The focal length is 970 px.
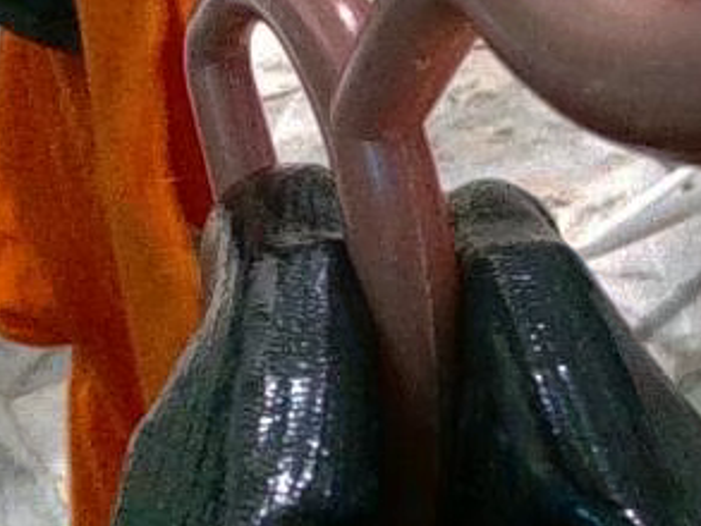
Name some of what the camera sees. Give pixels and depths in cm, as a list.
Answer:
- pink rod (391,321): 6.8 cm

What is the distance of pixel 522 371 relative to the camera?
63mm

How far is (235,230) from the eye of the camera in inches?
2.95

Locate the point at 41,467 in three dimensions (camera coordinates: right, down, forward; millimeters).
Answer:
(-283, 186, 911)

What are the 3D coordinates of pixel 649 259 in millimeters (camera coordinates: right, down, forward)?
(357, -5, 1150)

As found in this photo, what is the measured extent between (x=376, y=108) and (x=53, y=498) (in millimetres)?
897

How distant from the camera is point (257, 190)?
3.10 inches

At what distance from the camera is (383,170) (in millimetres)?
69

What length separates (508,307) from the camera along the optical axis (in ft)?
0.214

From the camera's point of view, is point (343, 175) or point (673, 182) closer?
point (343, 175)

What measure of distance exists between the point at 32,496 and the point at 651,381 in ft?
2.974

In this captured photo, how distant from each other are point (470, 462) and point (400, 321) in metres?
0.011

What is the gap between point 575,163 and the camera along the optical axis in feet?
4.049

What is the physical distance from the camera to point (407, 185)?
6.9 cm

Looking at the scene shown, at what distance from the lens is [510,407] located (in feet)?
0.206
